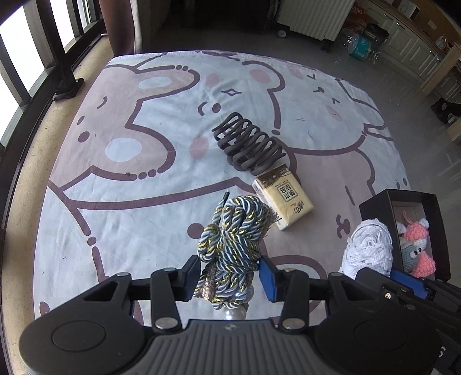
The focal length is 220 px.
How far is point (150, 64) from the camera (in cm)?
36.8
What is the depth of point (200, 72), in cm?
37.4
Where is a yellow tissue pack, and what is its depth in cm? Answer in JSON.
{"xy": [277, 188], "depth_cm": 27.2}
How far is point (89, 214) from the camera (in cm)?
25.7
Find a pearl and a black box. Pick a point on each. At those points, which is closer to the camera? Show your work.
Pearl: pixel (231, 314), depth ≈ 14.2 cm
Black box: pixel (386, 206), depth ≈ 25.3 cm
Comparison: 14.2 < 25.3
Closer: pearl
